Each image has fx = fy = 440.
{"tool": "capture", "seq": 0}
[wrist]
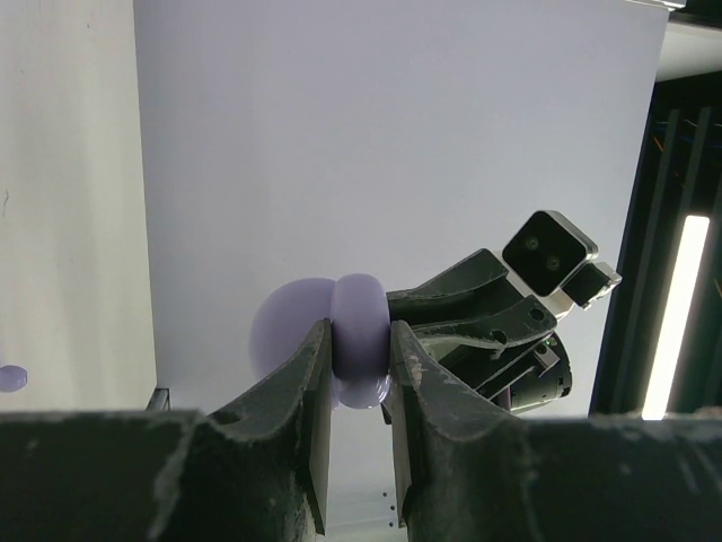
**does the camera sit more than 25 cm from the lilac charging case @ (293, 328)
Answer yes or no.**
No.

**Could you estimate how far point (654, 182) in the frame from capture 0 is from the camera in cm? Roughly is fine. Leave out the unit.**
211

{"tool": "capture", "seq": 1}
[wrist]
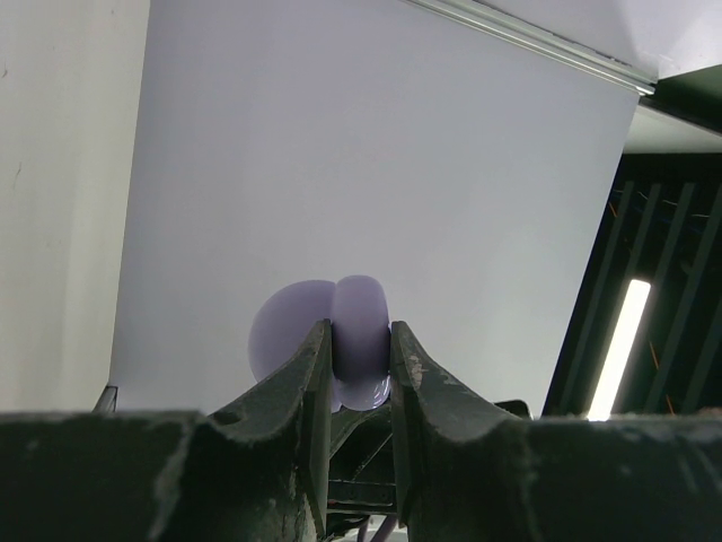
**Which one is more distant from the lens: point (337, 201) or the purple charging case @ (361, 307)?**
point (337, 201)

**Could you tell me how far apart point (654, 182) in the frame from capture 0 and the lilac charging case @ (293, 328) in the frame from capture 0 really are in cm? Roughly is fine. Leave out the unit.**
246

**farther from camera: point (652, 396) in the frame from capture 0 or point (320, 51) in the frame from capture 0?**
point (652, 396) in the frame from capture 0

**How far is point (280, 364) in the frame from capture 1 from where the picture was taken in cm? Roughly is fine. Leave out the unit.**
15

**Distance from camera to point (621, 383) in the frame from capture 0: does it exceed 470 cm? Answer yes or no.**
No.

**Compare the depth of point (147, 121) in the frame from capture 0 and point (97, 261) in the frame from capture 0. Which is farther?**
point (147, 121) in the frame from capture 0

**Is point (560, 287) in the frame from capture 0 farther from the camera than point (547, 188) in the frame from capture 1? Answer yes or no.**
No.

